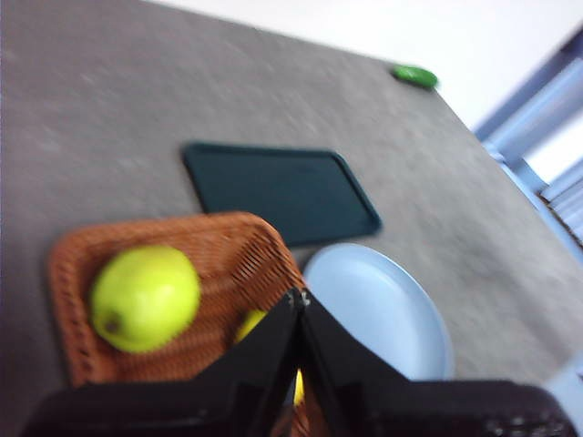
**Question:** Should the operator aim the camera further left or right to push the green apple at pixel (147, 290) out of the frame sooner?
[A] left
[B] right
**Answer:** B

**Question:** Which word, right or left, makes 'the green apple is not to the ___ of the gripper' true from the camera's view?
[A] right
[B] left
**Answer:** A

